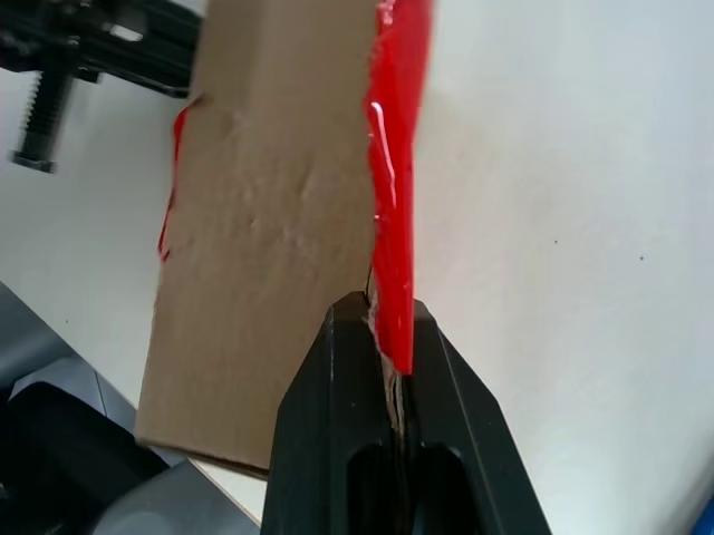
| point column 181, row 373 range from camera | 107 millimetres |
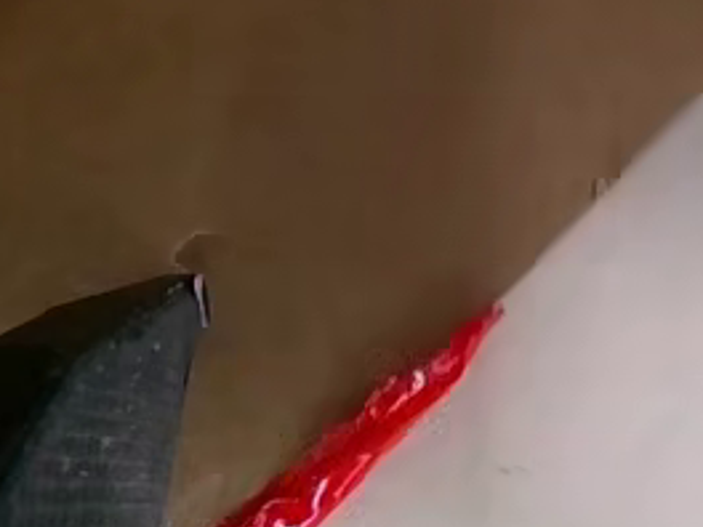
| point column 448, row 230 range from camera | 123 millimetres |
